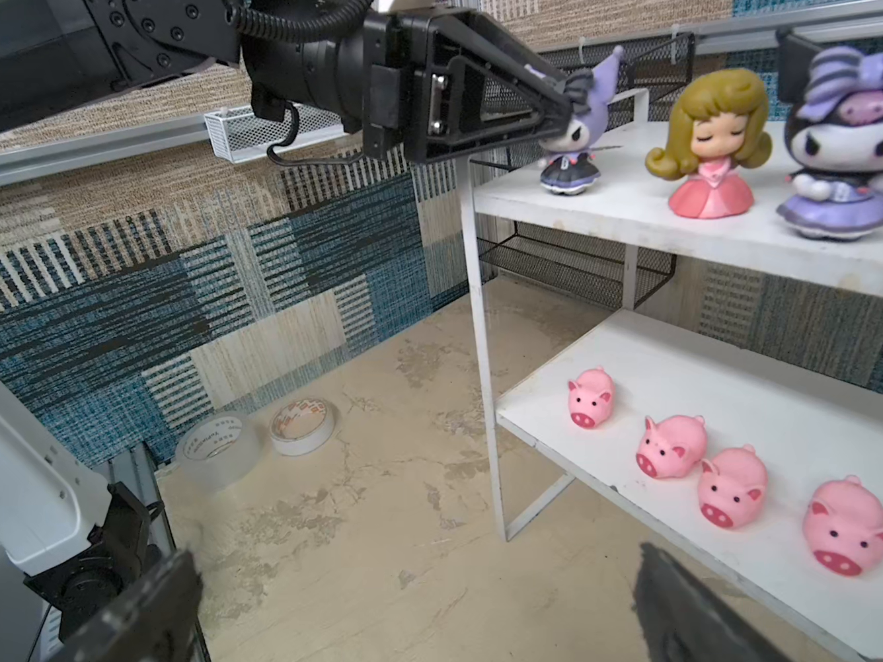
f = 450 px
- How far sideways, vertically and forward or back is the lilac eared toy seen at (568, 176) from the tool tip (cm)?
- 8.6 cm to the right; 4.6 cm up; 19.3 cm forward
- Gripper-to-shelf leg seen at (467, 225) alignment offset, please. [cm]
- 3.6 cm to the right; 0.9 cm up
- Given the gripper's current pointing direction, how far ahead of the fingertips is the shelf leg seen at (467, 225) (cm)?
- 23.2 cm
